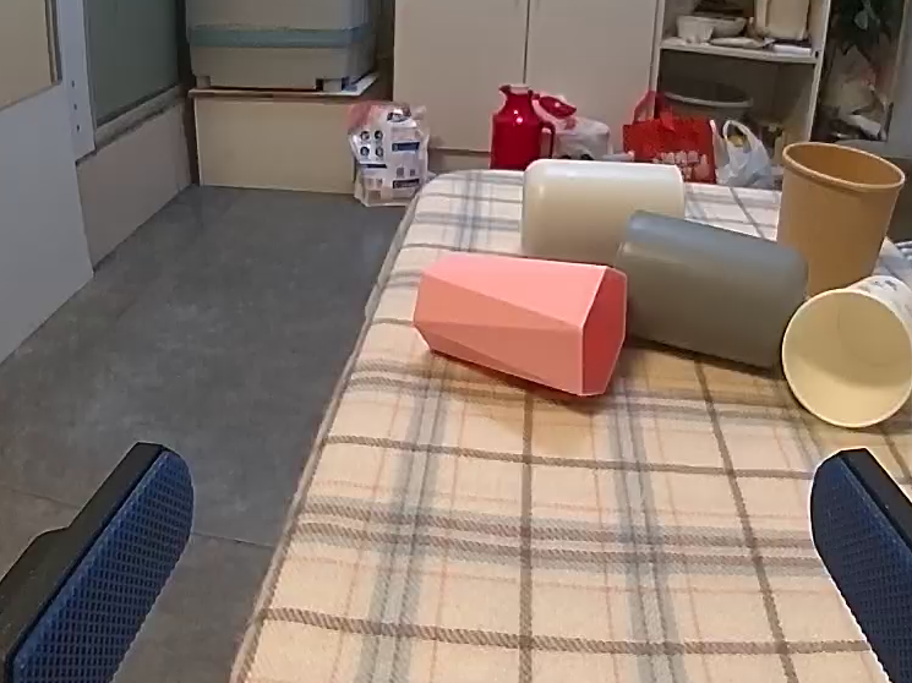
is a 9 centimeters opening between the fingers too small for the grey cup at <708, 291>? no
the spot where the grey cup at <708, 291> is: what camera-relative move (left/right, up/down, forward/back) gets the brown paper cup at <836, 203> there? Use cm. left by 10.7 centimeters, down by 5.0 centimeters, back by 6.5 centimeters
